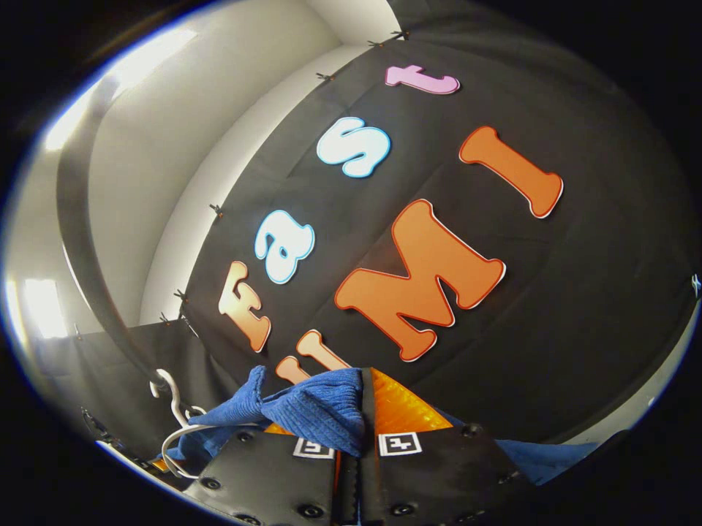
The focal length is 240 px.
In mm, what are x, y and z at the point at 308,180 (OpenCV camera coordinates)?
(-138, -311, 724)

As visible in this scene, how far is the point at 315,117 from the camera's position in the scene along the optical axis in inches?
30.78

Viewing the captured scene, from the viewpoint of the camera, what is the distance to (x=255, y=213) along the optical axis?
0.805 metres

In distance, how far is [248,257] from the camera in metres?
0.784

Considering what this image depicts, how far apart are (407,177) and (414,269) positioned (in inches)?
11.08

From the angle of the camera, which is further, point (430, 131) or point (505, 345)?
point (430, 131)

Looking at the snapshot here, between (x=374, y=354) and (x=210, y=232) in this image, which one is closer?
(x=374, y=354)

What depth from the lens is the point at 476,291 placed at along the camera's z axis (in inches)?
19.73

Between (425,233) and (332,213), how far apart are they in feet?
0.911

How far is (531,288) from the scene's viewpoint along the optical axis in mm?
444

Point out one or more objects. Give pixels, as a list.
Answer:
- white hanger (176, 408)
- rail (79, 240)

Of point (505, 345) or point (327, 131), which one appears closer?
point (505, 345)

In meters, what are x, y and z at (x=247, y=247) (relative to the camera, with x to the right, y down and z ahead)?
(-0.376, -0.066, 0.795)

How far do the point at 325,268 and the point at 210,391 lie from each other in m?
0.725

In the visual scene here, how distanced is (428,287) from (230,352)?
68.7cm

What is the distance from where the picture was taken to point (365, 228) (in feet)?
2.051

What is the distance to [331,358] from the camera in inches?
24.63

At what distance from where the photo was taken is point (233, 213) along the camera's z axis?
85.7 cm
